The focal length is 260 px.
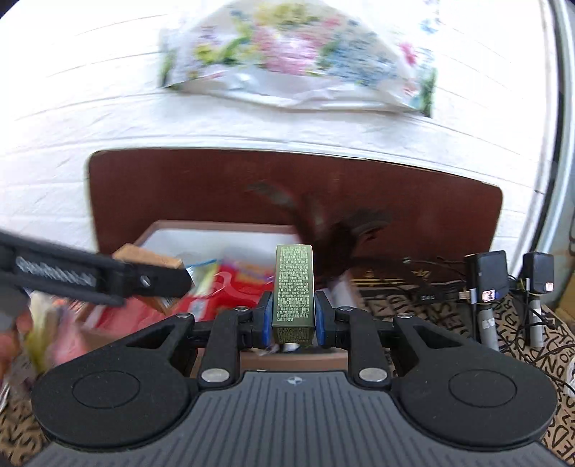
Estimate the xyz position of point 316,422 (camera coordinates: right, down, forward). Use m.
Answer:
(0.004, 0.036, 0.042)

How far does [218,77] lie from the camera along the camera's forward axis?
0.335 m

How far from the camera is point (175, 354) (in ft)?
0.211

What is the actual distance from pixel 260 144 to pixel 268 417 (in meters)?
0.428

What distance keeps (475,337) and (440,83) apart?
468mm

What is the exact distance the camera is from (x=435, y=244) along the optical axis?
503 mm

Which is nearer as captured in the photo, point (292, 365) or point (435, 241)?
point (292, 365)

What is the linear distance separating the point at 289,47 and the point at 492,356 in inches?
16.38

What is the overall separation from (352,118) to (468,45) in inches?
13.50

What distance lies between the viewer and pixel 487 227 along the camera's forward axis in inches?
19.86

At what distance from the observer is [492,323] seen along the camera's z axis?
32.3 cm

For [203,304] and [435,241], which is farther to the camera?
[435,241]

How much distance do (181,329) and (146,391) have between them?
0.033 m

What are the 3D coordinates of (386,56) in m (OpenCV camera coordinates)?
(0.135, -0.263, 0.321)

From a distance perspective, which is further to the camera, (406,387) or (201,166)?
(201,166)

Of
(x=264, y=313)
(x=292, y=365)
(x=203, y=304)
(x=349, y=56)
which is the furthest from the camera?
(x=349, y=56)

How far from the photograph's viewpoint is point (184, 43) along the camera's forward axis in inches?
11.29

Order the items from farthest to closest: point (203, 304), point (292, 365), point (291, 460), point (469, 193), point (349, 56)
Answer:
point (469, 193) → point (349, 56) → point (203, 304) → point (292, 365) → point (291, 460)

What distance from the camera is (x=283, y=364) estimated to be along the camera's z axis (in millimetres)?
207

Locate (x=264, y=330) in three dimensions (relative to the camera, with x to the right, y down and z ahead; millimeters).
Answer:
(-11, 36, 93)

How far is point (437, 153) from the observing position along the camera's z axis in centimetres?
46.7

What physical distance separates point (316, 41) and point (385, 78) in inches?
4.73

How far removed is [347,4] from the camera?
0.278 m
